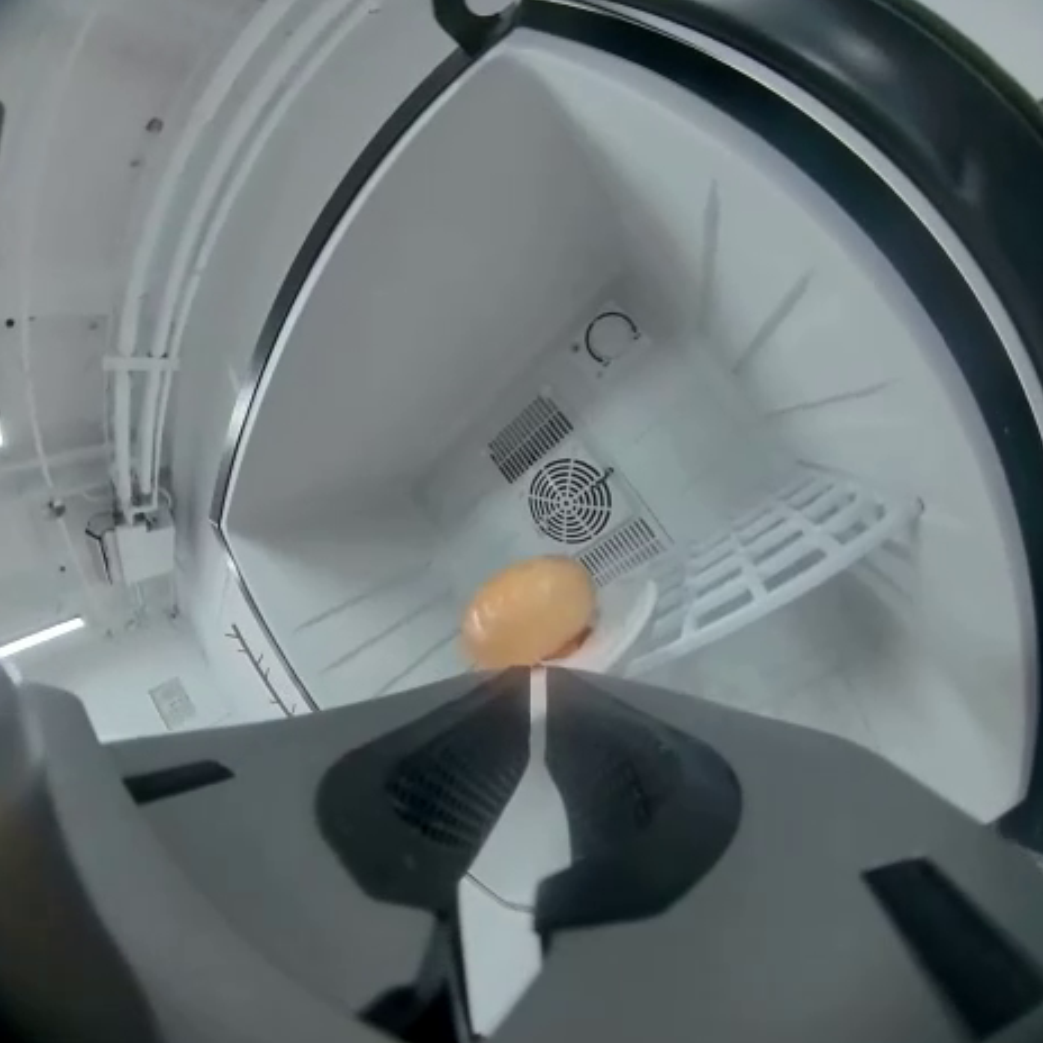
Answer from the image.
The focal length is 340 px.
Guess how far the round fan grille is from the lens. approximately 12.5in
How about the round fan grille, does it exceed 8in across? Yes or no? no
